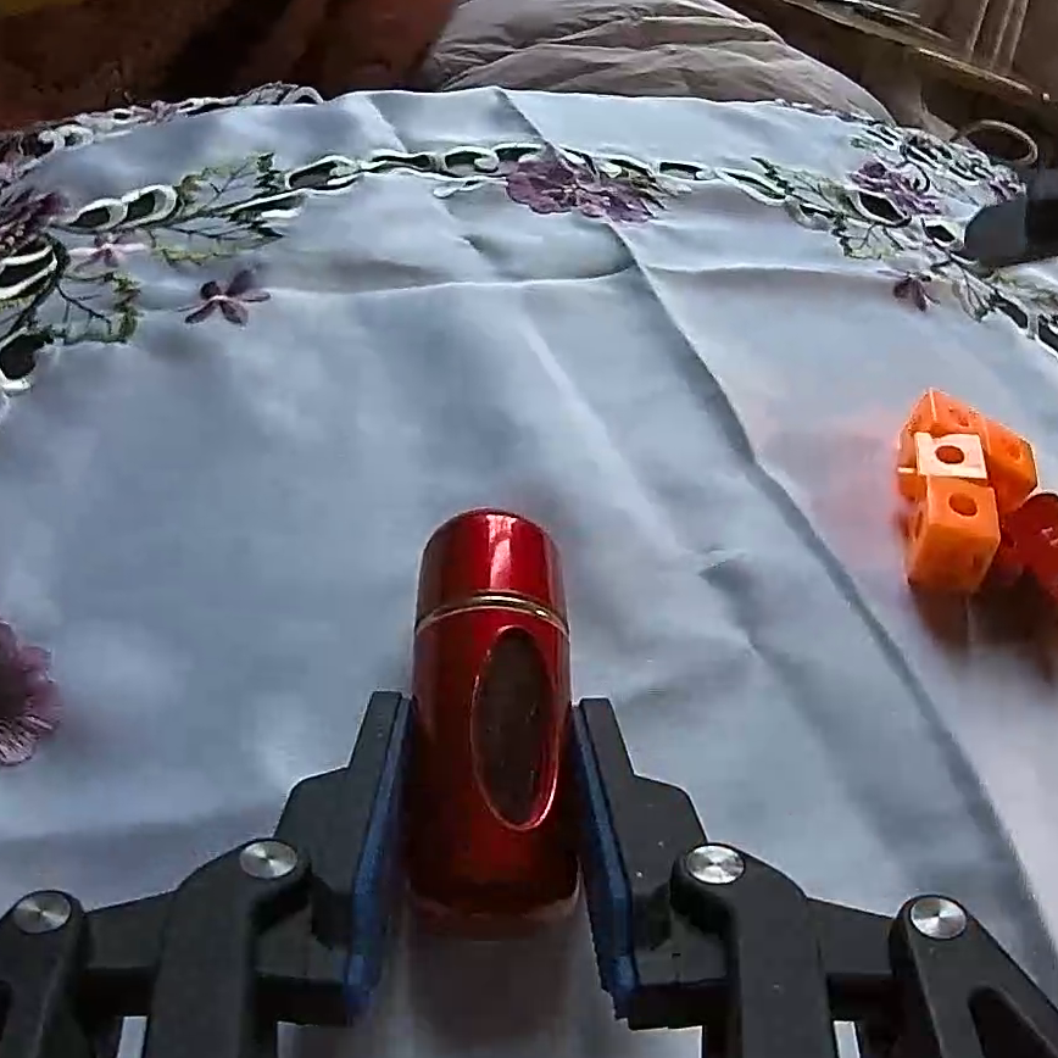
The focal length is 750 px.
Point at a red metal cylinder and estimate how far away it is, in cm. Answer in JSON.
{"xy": [488, 823], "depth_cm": 10.0}
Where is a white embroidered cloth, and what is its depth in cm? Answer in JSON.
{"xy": [298, 333], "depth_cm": 20.0}
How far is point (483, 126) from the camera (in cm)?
31.7
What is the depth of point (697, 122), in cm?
36.2
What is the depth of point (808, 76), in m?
0.50
